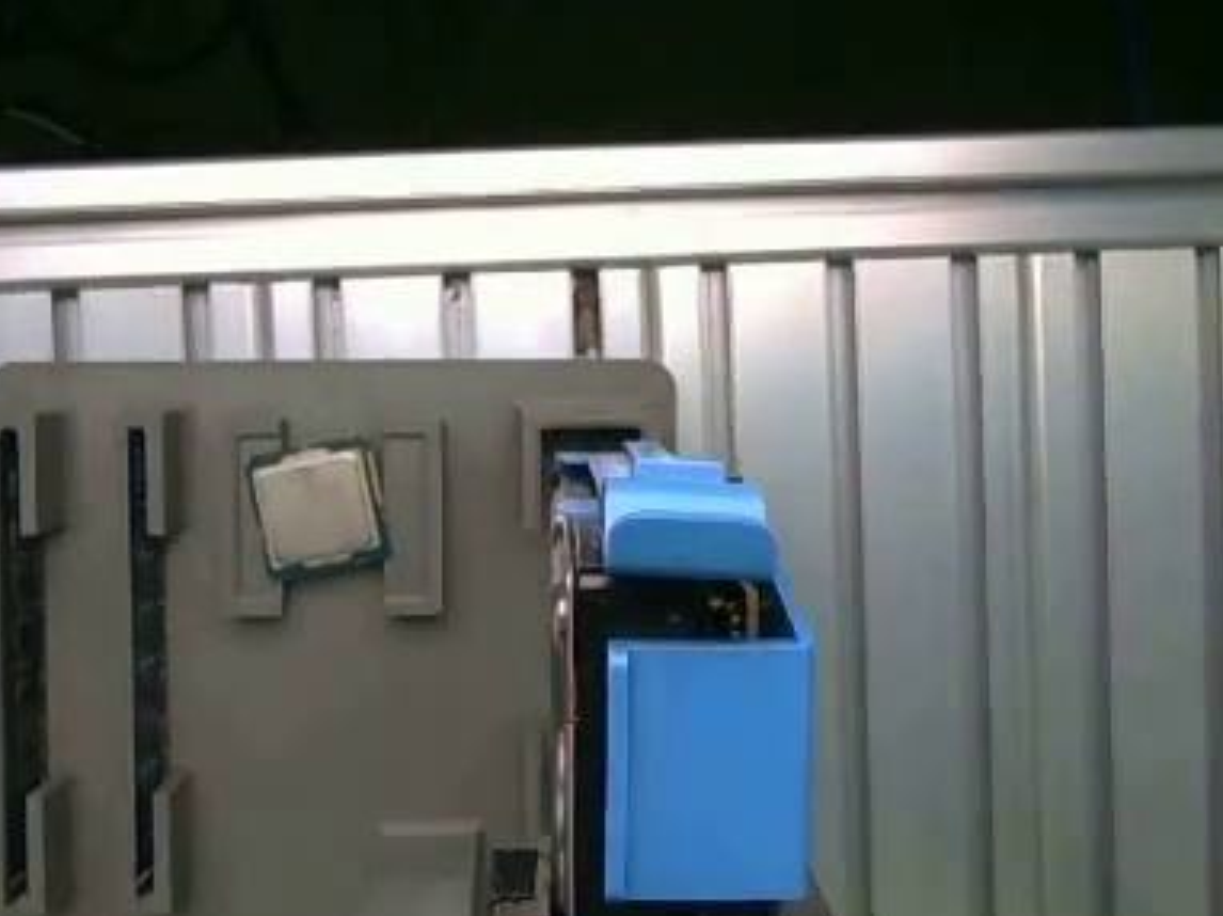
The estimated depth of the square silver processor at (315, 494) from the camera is 371 millimeters.
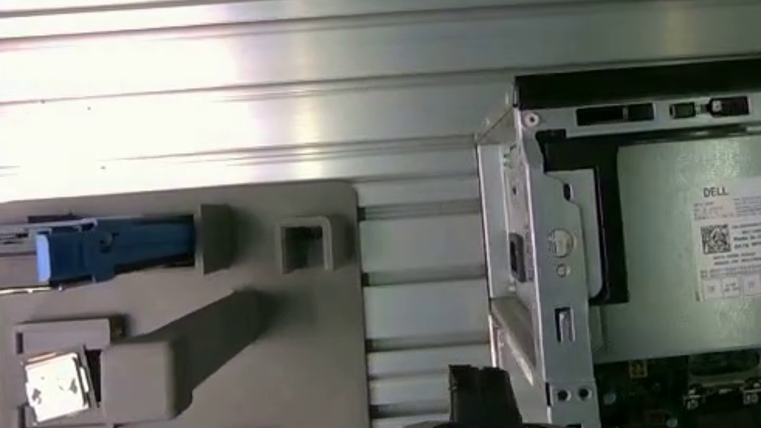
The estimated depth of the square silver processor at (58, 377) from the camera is 345 millimeters.
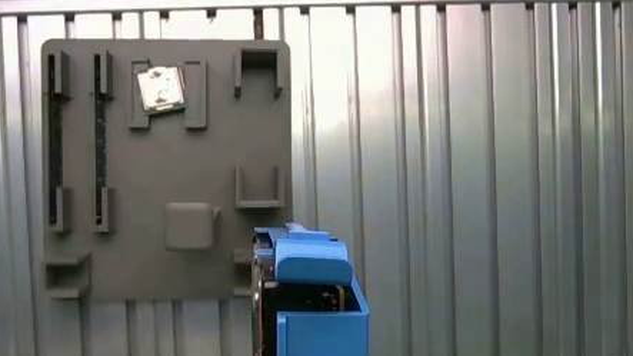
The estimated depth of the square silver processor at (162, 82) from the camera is 460 millimeters.
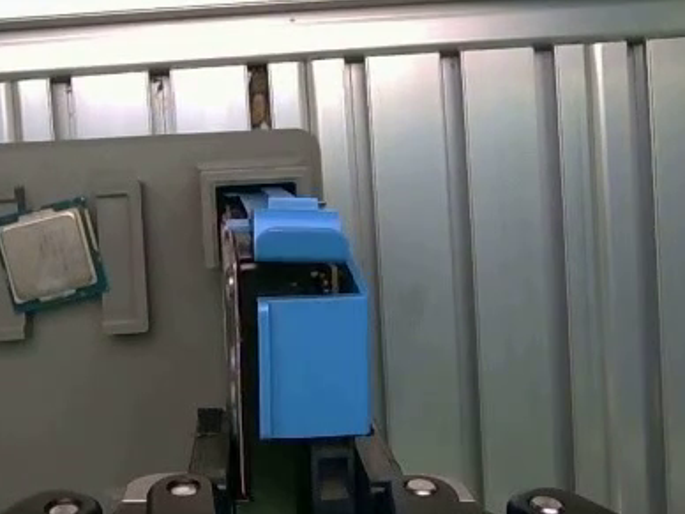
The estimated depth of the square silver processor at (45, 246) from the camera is 263 millimeters.
